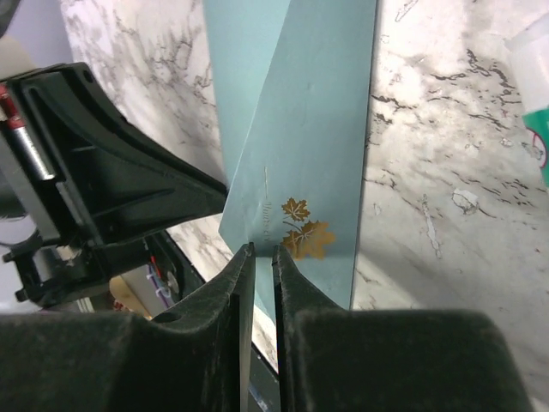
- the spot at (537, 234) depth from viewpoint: 9 centimeters
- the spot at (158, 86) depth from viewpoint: 27 centimeters
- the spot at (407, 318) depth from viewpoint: 3 centimeters
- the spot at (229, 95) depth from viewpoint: 19 centimeters
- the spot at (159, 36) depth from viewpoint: 24 centimeters
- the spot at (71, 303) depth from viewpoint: 42 centimeters
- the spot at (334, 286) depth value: 16 centimeters
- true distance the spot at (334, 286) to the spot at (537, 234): 9 centimeters
